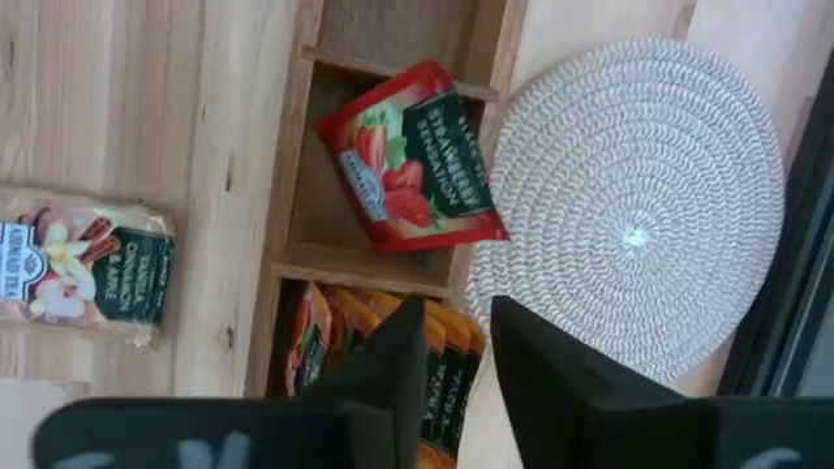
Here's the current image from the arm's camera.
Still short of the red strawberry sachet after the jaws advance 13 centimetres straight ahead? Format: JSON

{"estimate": false}

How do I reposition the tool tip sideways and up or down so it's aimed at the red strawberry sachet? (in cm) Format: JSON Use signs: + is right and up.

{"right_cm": -1.1, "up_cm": 3.0}

